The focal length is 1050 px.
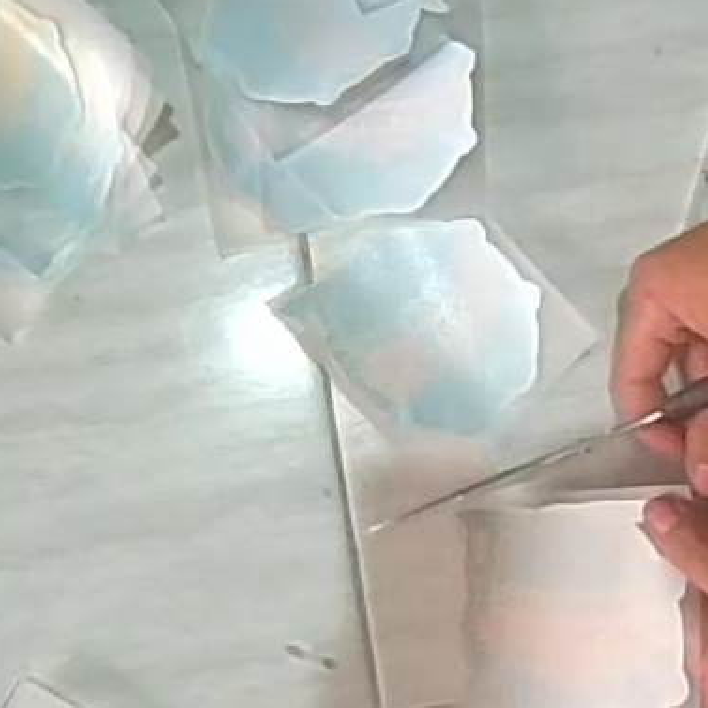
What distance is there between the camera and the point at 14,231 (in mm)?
457

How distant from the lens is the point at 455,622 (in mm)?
445

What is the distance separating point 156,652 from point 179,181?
201mm

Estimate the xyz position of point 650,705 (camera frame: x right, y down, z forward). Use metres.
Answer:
(0.110, 0.130, 0.400)

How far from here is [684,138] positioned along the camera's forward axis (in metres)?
0.47

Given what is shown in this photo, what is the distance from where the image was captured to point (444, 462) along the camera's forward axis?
1.482 feet

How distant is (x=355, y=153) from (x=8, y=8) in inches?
6.51

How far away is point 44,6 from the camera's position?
1.469ft

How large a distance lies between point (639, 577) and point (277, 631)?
0.15 m

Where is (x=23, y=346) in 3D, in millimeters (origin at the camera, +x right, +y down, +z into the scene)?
(-143, -4, 456)

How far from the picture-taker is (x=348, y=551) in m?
0.45

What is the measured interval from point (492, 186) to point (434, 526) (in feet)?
0.49

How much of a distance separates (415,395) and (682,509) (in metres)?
0.12

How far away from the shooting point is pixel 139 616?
445 millimetres

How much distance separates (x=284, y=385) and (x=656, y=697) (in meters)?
0.19

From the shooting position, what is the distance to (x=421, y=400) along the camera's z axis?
0.45 m

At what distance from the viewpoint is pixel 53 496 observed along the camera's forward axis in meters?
0.45

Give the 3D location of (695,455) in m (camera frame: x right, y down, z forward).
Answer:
(0.127, 0.037, 0.396)
